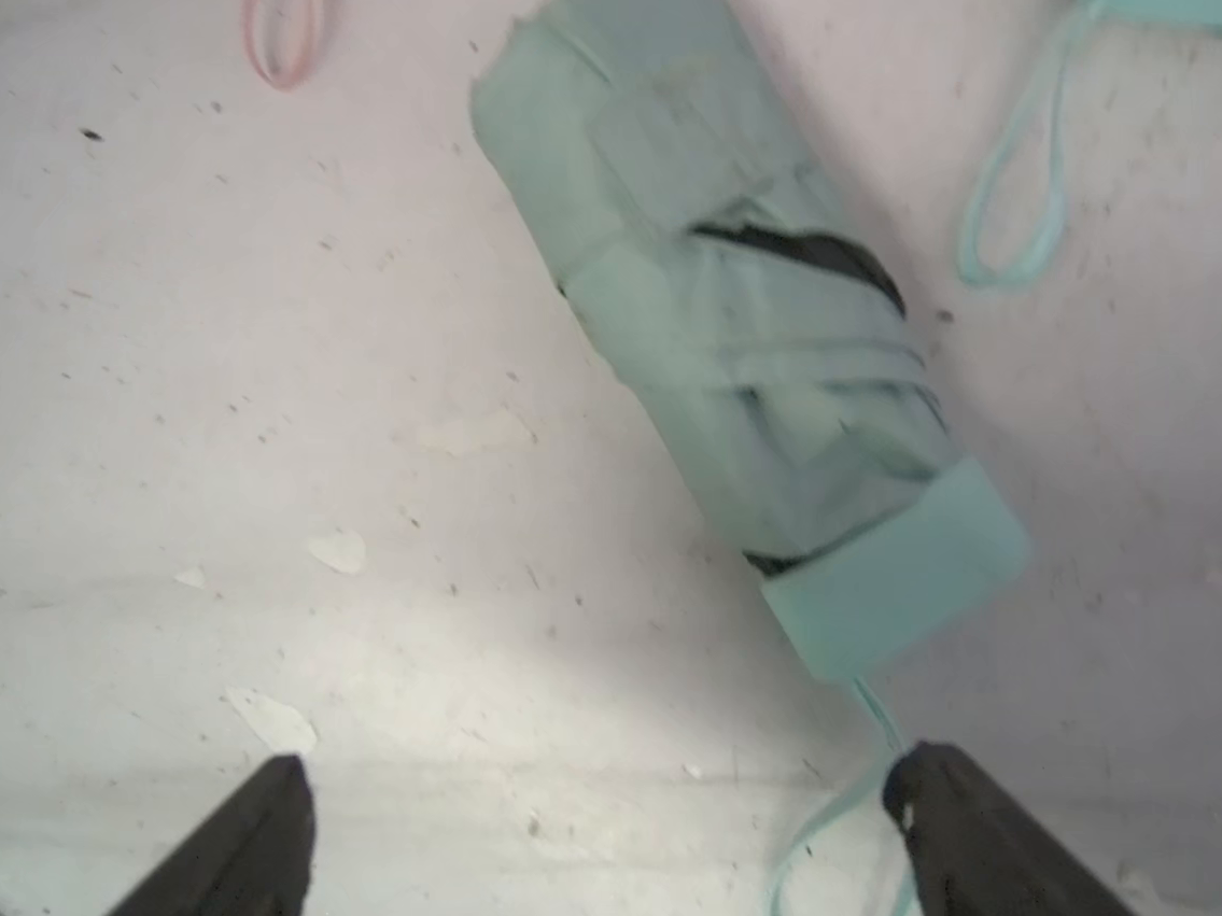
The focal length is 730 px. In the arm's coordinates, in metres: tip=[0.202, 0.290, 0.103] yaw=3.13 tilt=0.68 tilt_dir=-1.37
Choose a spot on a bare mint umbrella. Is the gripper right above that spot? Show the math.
Bare mint umbrella: pixel (728, 281)
Going straight down, the gripper lands at: (671, 672)
Error right in the picture ≈ 0.016 m
Error up in the picture ≈ 0.082 m
Picture right, in the arm's axes = (cos(yaw), sin(yaw)) = (cos(3.13), sin(3.13)) = (-1.000, 0.012)
Picture up, in the arm's axes = (-sin(yaw), cos(yaw)) = (-0.012, -1.000)
Move = error right × picture right + error up × picture up = 0.016 × (-1.000, 0.012) + 0.082 × (-0.012, -1.000) = (-0.017, -0.082) m
Goal = tip + move = (0.202, 0.290) + (-0.017, -0.082) = (0.185, 0.208) m
Distance to move = √((-0.017)² + (-0.082)²) = 0.084 m
Lined up (within 0.02 m)? 0.084 ≥ 0.02, so no
